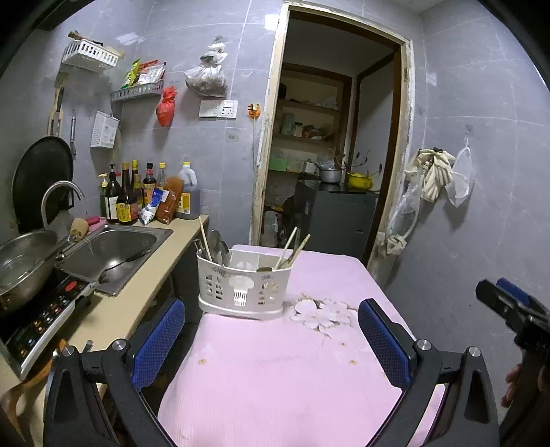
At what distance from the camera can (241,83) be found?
2.440 feet

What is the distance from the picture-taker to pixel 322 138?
2.03m

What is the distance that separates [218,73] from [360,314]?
37.56 inches

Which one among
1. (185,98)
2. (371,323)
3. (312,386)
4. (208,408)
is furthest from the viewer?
(185,98)

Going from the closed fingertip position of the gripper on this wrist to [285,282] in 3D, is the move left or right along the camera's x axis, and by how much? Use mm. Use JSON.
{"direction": "right", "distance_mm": 28}

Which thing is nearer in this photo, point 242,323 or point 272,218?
point 242,323

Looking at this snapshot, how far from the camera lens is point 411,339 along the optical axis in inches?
2.64

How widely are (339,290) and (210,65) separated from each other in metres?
0.99

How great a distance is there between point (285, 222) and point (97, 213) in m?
1.64

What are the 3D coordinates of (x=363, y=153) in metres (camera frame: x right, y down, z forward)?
(0.818, -0.767, 1.644)

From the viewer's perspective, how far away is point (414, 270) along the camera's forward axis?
92.1cm

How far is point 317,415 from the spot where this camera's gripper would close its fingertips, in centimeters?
25.4

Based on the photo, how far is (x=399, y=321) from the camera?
1.467ft

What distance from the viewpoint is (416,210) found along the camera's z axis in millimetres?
858

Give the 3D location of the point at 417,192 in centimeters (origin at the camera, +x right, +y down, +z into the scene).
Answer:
(68.7, -22.3, 81.2)

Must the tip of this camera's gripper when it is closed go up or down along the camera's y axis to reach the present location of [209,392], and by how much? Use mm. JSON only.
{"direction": "down", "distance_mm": 197}

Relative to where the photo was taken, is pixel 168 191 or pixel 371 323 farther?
pixel 168 191

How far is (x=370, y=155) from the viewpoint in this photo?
1516 mm

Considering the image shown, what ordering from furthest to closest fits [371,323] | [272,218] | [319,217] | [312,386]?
[272,218], [319,217], [312,386], [371,323]

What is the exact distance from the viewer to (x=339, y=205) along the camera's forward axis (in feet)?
4.50

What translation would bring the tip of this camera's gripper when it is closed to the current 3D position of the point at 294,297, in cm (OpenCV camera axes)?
(5.7, 10.8, 37.8)

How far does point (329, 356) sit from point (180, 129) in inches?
39.57

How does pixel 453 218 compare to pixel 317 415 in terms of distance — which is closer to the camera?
pixel 317 415

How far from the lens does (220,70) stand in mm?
661

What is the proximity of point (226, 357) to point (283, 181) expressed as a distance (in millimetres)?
2038

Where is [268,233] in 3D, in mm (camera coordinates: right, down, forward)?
(-32, -56, 1982)

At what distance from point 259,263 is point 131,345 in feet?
1.26
